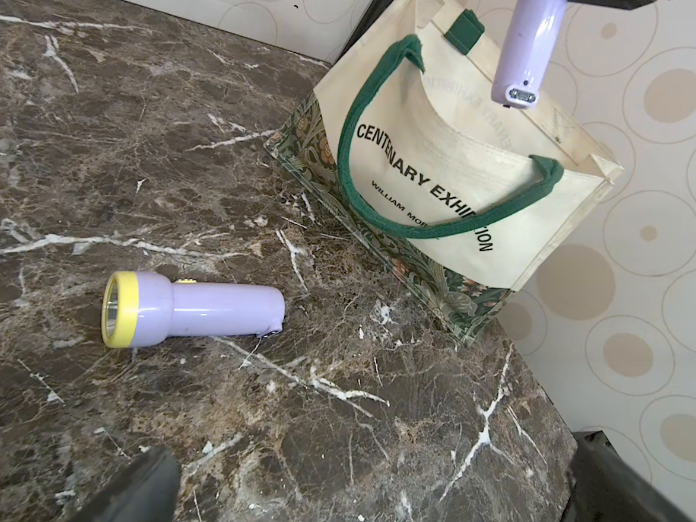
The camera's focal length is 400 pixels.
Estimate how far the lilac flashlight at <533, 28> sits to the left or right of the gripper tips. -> Right 11.5 centimetres.
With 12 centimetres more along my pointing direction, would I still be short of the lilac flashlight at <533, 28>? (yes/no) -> Yes.
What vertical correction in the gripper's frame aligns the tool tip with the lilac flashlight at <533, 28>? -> Up 8.7 centimetres.
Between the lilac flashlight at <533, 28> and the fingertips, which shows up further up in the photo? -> The lilac flashlight at <533, 28>.
